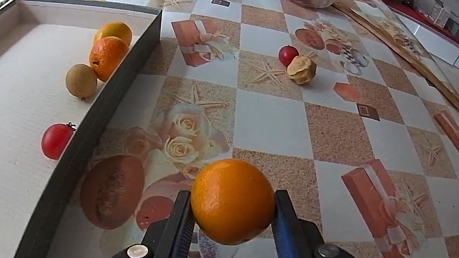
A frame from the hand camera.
In a camera coordinate system whose z axis points into the scene, would the small red tomato @ 54,140 sit at a lower z than the orange @ 232,196?
no

If the robot turned its wrist camera as little as possible so that the small red tomato @ 54,140 just slipped out of view, would it turn left or right?
right

Under the rule 'ignore the tangerine @ 109,50 unless it is the farther of it and the orange @ 232,196 from the lens', is the tangerine @ 109,50 ignored?
no

If image x increased to the left instead, would the x of the tangerine @ 109,50 minus the x of the orange @ 232,196 be negative or positive?
positive

Suppose the orange @ 232,196 is pushed on its left side, camera view. Does it slide toward the tangerine @ 109,50?
no

